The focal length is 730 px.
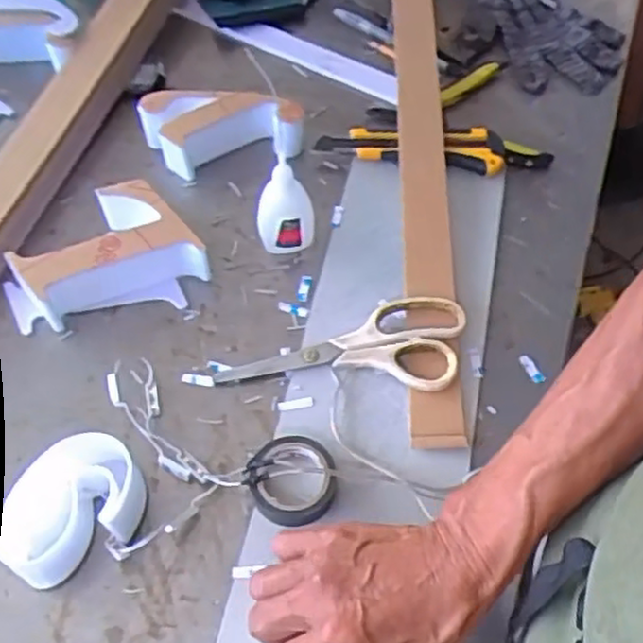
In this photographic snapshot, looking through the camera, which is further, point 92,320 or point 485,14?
point 485,14

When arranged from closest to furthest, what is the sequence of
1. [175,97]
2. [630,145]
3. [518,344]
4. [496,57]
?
[518,344] → [175,97] → [496,57] → [630,145]

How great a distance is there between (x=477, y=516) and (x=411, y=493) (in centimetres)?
10.7

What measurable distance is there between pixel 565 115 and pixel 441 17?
0.605 ft

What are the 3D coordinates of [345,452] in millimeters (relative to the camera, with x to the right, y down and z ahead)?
(17, 91, 503)

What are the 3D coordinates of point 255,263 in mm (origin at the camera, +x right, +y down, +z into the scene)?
(-53, -47, 605)

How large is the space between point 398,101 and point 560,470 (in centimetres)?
45.1

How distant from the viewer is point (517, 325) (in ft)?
1.88

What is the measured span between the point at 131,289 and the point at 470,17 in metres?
0.46

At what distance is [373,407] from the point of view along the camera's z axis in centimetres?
52.9

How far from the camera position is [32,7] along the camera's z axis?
69.9cm

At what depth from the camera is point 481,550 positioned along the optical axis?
0.37 metres

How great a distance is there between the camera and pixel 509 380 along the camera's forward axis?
1.795ft

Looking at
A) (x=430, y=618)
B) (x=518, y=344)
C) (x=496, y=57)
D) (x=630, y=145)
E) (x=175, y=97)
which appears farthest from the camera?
(x=630, y=145)

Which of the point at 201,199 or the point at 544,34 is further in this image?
the point at 544,34

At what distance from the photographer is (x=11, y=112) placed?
27.34 inches

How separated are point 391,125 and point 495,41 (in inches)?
6.52

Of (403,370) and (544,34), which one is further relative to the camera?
(544,34)

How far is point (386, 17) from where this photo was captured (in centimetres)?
75.0

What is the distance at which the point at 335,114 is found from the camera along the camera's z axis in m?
0.71

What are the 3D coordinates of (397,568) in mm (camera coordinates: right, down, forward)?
(40, 130, 374)

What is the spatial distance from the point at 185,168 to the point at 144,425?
0.784ft

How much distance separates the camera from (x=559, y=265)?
60.8cm
